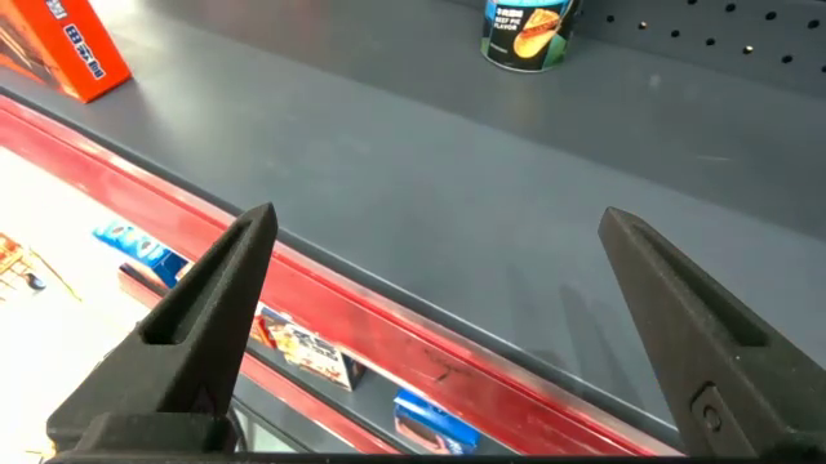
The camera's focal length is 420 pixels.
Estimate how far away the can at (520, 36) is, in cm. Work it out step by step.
True size ~ 6.3 cm
Opposite edges: (483, 36), (569, 36)
Size in pixels = 569 - 483 = 86 px
Depth = focal length * true size / size in pixels = 420 * 6.3 / 86 = 30.8 cm
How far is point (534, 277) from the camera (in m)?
0.205
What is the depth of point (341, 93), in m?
0.283
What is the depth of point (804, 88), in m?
0.312
